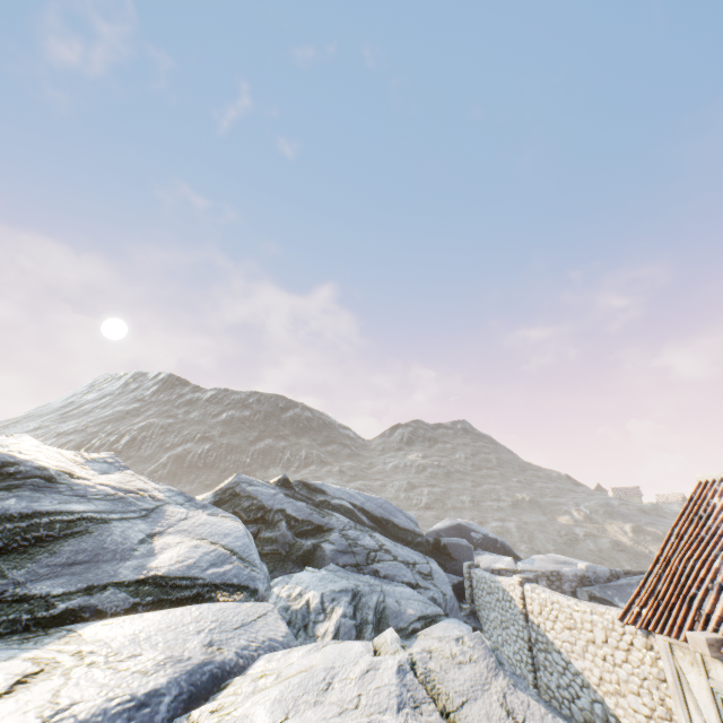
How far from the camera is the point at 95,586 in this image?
6543 millimetres

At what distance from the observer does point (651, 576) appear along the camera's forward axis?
8.09m

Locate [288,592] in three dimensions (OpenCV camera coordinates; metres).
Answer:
(-2.15, 6.83, 10.69)

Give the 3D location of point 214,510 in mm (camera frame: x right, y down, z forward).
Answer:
(-4948, 4986, 12133)

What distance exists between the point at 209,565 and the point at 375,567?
28.7ft

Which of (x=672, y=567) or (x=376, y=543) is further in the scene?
(x=376, y=543)

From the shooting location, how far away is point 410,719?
3146 millimetres

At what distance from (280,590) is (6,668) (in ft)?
25.4

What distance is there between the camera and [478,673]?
371 cm

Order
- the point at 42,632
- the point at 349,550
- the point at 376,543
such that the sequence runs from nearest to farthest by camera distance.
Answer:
the point at 42,632 < the point at 349,550 < the point at 376,543

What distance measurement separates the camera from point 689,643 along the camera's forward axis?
6031mm

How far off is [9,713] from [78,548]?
516 cm

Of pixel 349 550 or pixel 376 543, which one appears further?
pixel 376 543

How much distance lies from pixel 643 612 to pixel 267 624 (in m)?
7.62

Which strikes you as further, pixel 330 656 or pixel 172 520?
pixel 172 520

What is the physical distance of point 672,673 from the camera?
21.6 ft

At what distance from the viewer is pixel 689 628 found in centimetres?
640

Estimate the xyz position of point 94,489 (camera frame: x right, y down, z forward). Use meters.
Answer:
(-7.30, 3.51, 9.88)

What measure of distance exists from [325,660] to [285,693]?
0.63 metres

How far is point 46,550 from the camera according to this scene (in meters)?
7.25

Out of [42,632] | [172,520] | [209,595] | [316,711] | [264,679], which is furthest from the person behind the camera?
[172,520]

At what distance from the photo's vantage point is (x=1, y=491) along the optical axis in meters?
7.84

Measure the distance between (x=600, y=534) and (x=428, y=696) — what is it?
6938 centimetres
